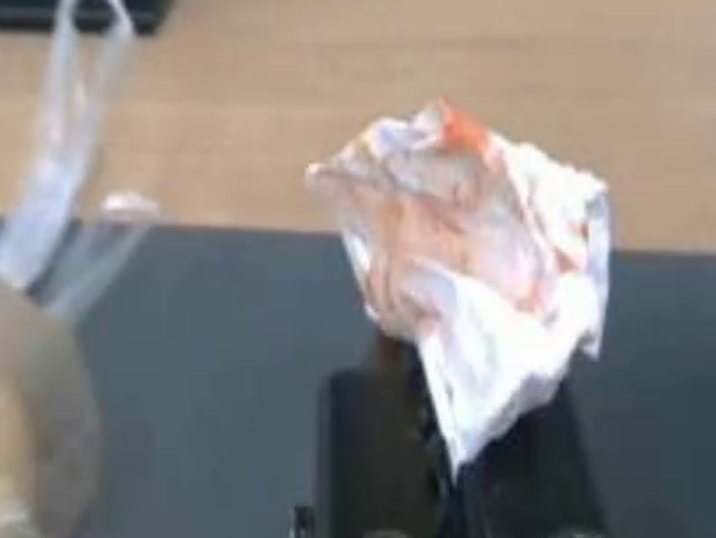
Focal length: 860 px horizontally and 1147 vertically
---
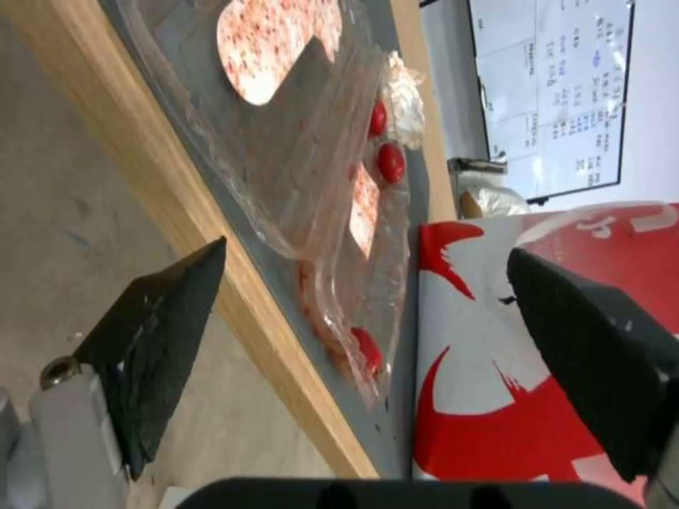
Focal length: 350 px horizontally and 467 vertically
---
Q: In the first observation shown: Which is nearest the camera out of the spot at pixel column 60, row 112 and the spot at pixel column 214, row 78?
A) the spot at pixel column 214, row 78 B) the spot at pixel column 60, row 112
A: B) the spot at pixel column 60, row 112
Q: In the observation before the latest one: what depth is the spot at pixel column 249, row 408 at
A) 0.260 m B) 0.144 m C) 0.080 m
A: A) 0.260 m
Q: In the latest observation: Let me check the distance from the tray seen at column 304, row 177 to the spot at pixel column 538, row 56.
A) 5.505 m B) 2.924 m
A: B) 2.924 m
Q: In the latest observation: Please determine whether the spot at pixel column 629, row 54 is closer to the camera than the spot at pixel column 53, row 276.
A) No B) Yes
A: A) No
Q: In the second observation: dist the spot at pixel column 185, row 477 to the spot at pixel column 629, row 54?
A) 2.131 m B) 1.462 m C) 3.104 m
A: C) 3.104 m
